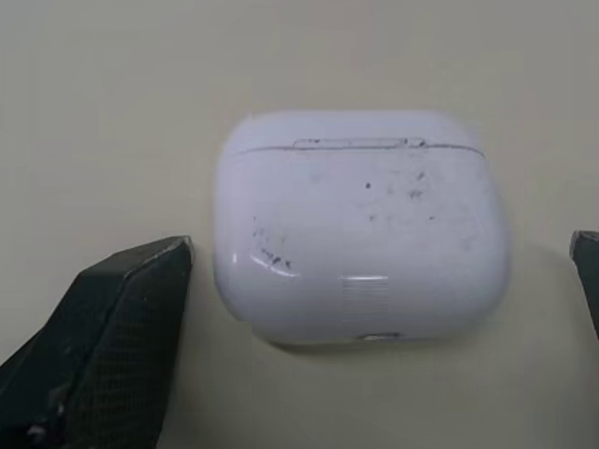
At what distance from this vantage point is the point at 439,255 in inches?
3.26

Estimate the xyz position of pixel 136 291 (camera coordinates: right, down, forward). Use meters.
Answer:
(-0.022, 0.009, 0.076)

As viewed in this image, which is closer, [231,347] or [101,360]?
[101,360]

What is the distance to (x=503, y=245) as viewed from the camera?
87mm

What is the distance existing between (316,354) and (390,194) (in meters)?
0.032

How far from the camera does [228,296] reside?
0.088 meters

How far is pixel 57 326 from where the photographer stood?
6.8 cm

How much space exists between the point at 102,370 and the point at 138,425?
13 millimetres

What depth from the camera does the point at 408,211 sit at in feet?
0.281

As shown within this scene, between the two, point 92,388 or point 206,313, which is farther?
point 206,313

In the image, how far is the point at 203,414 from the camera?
9.3 centimetres

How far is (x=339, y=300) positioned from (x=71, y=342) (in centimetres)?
3.7

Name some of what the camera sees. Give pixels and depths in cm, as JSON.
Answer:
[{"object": "earbud case", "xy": [363, 225], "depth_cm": 8.4}]

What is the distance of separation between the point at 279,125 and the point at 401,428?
5.6cm

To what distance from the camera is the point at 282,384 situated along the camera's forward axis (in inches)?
3.81

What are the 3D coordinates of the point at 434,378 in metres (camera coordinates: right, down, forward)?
(0.024, 0.027, 0.096)

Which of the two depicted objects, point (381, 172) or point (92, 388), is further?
point (381, 172)

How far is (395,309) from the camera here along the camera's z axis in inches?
3.31
